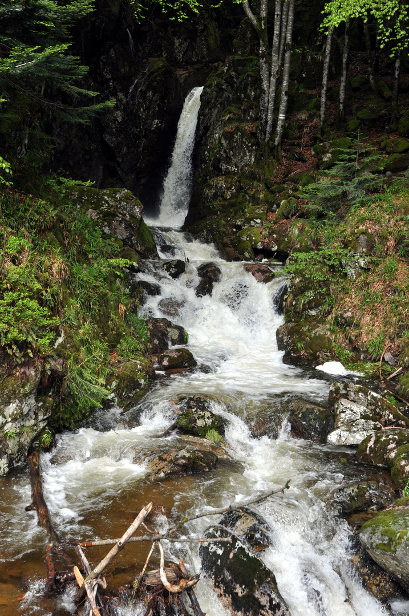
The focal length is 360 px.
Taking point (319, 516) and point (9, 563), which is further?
point (319, 516)

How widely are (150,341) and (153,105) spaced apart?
14349 millimetres

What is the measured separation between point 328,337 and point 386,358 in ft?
4.36

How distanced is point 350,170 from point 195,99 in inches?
461

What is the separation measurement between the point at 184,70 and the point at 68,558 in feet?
74.2

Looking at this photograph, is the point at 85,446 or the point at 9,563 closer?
the point at 9,563

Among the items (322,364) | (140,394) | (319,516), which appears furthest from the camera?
(322,364)

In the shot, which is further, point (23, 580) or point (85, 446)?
point (85, 446)

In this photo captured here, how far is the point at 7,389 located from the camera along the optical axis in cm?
475

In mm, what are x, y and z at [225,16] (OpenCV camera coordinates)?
(1318, -18225, 22609)

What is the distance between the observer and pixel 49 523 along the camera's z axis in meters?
3.73

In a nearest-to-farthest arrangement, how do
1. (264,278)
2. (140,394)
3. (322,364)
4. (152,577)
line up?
(152,577) < (140,394) < (322,364) < (264,278)

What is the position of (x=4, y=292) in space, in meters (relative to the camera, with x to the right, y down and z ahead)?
(-2.76, -0.22, 5.00)

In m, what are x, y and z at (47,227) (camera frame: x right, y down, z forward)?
(-2.76, -1.42, 6.36)

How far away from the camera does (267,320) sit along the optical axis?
1016 cm

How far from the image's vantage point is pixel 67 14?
18.9 ft

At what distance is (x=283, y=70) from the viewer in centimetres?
1608

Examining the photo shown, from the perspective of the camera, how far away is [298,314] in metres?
9.43

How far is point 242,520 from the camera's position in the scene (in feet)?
12.4

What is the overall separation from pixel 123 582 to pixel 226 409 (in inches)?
138

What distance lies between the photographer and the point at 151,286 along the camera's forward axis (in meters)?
10.4

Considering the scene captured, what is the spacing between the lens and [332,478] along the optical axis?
4.70 meters

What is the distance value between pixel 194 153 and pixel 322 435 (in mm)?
16036
